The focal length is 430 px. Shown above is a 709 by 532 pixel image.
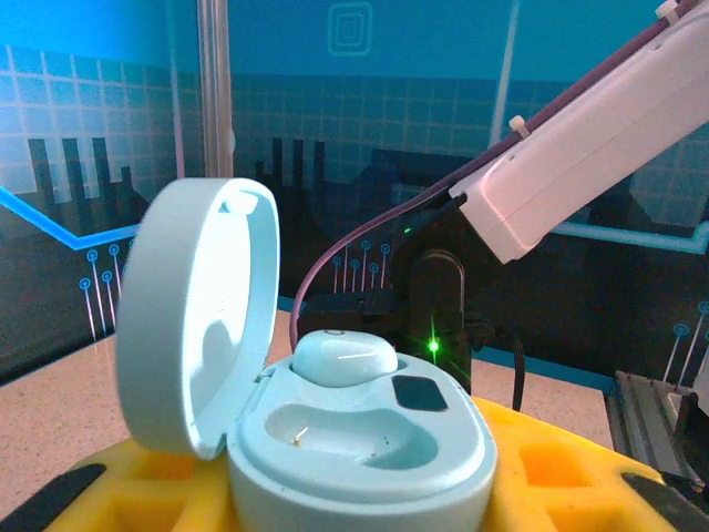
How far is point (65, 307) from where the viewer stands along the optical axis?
62.4 cm

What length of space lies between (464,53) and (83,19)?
1.722 ft

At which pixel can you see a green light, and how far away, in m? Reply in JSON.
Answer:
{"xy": [433, 346], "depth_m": 0.282}

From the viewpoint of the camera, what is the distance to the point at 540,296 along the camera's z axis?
2.173ft

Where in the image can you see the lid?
(188, 321)

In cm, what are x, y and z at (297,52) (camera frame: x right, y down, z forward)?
(-9.5, -35.5, 71.6)

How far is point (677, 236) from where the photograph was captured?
1.864ft

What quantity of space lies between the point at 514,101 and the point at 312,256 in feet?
1.405

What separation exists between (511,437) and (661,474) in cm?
51.3

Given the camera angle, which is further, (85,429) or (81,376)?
(81,376)

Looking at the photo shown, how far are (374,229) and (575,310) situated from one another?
340 millimetres

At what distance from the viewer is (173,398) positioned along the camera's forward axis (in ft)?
0.165

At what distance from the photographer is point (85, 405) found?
1.679ft

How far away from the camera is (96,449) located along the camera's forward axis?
446mm

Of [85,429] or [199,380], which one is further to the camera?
[85,429]

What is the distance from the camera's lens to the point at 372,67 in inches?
26.50

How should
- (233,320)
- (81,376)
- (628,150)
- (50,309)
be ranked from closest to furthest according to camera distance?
(233,320) < (628,150) < (81,376) < (50,309)

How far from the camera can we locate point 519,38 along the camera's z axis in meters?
0.583

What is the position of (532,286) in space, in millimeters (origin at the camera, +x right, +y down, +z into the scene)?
(274, 33, 663)
